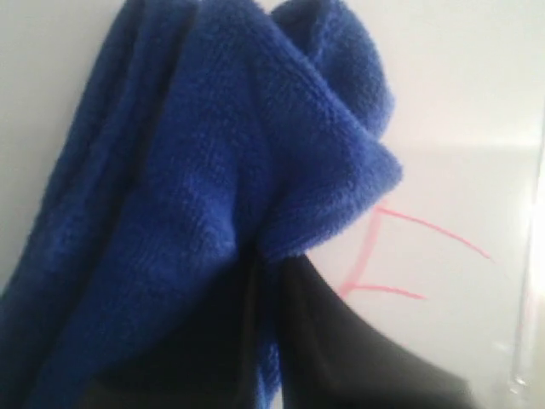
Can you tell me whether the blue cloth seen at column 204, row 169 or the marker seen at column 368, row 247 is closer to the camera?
the blue cloth
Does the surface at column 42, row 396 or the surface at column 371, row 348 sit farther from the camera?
the surface at column 42, row 396
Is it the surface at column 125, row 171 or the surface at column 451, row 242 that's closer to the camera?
the surface at column 125, row 171
